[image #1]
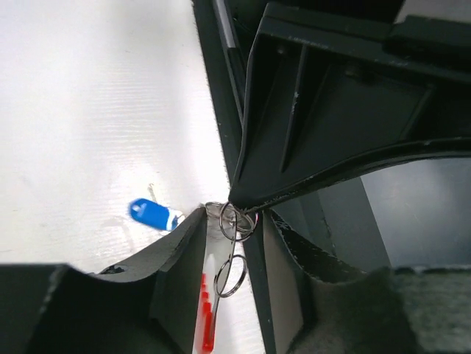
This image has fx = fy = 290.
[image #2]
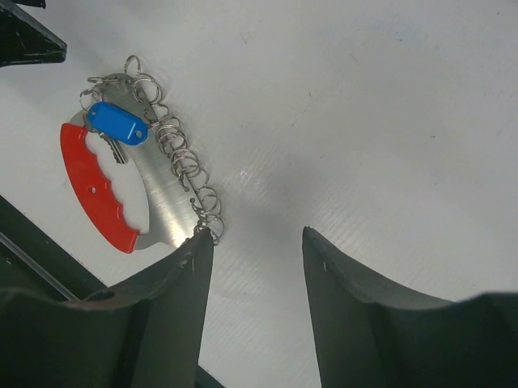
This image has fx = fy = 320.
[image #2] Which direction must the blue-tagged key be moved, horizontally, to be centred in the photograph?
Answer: right
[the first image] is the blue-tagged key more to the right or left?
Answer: left
